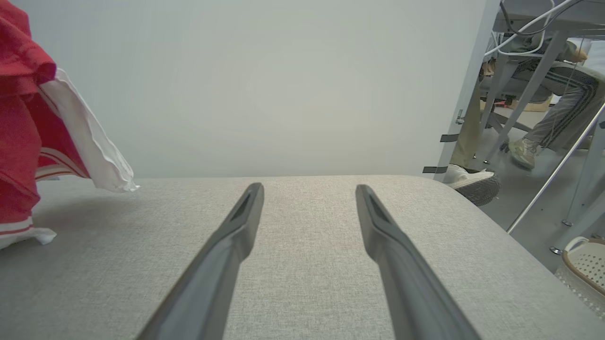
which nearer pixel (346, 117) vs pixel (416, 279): Pixel (416, 279).
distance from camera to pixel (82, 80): 561 millimetres.
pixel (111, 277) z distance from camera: 231 millimetres.
